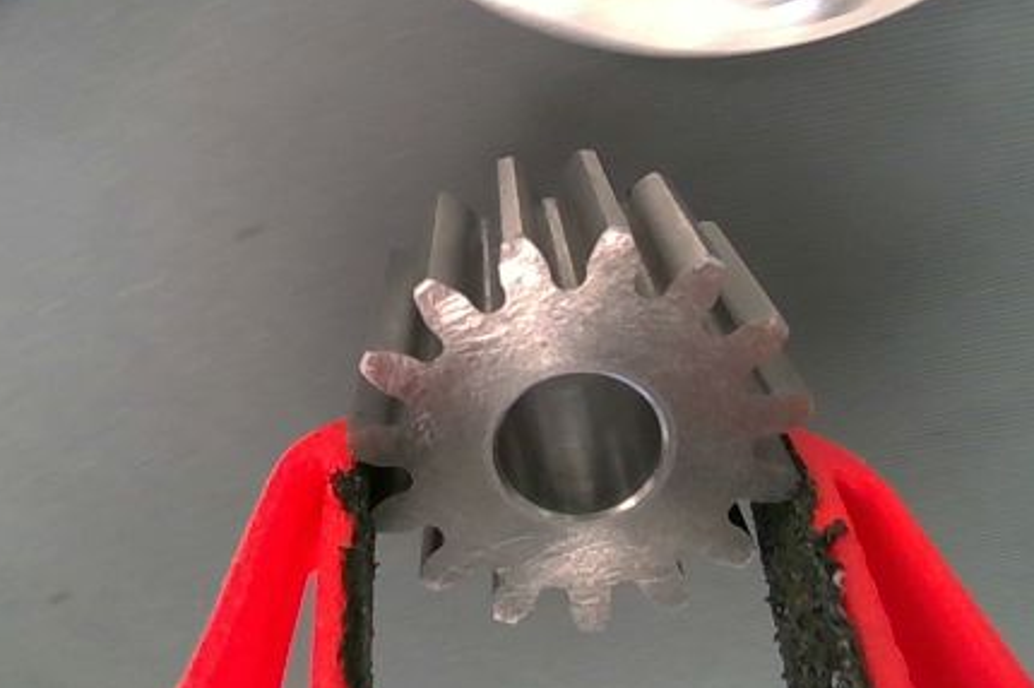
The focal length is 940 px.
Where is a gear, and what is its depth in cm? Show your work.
Location: (602, 453)
Endpoints: (444, 195), (685, 598)
Span in pixels = √((685 - 444)² + (598 - 195)²) = 470 px
Actual span ≈ 4.8 cm
Depth = focal length · actual span / span in pixels = 940 · 4.8 / 470 = 9.6 cm
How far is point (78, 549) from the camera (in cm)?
17.9
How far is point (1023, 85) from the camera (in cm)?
14.7
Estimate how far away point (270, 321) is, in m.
0.16
